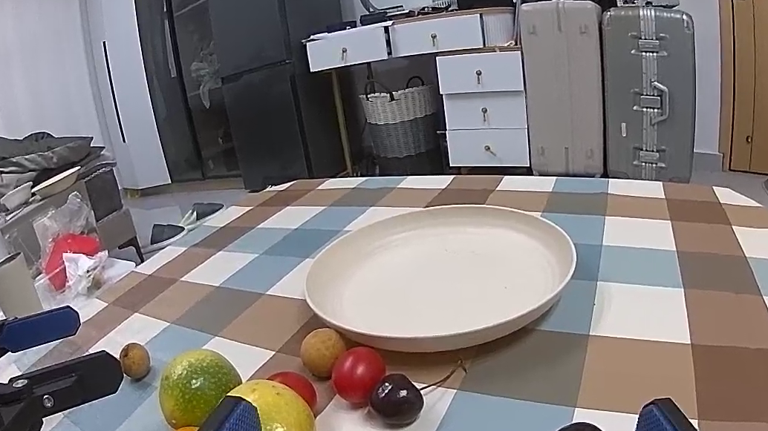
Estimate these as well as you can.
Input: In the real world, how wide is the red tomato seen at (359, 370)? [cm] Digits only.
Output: 2.7
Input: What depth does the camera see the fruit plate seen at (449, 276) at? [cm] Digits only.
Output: 37.9
